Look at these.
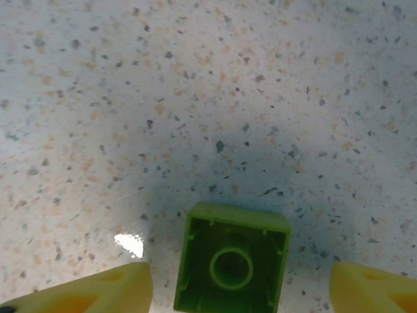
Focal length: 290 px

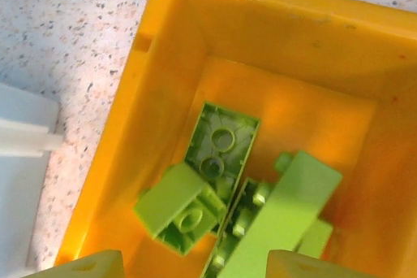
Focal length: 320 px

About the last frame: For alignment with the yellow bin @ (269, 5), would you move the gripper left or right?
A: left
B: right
B: right
